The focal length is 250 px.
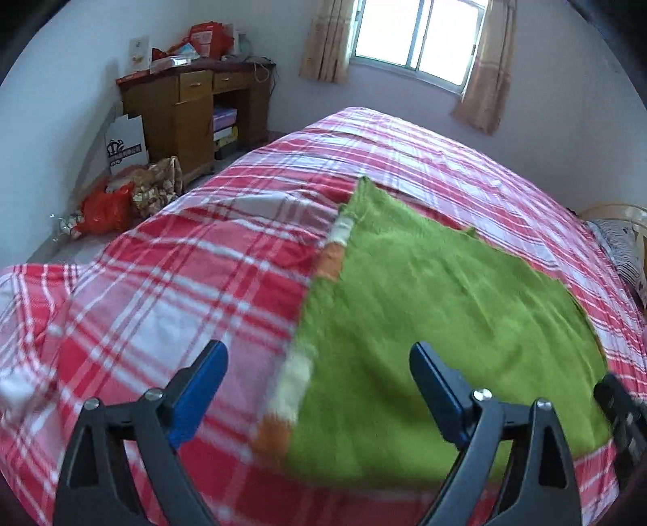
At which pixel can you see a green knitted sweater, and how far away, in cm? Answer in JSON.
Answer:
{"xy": [445, 306], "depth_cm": 17.0}

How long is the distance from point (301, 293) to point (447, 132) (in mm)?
2004

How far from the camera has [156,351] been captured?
0.123 meters

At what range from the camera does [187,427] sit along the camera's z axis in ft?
0.217

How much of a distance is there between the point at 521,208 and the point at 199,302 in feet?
2.340

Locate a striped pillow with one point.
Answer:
[618, 247]

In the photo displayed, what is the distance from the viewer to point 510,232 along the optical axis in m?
0.333

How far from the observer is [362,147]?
44.1cm

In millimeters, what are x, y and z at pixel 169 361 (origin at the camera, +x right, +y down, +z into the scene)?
(-86, 50, 121)

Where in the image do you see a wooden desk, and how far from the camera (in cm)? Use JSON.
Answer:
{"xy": [193, 114], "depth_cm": 102.0}

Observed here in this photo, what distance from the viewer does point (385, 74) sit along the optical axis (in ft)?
4.385

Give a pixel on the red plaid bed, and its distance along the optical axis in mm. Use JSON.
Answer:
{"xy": [182, 283], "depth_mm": 159}

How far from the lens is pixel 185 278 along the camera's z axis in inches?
6.38

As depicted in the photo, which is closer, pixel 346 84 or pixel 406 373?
pixel 406 373

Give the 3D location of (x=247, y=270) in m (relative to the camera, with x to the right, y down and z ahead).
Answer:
(-0.050, -0.004, 0.174)

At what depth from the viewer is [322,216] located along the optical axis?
0.227m

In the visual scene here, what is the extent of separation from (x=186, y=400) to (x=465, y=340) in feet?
0.571

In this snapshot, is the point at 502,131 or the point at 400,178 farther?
the point at 502,131

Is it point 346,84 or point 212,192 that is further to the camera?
point 346,84

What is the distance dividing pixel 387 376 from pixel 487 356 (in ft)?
0.303

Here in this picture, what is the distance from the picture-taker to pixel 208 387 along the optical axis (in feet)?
0.287
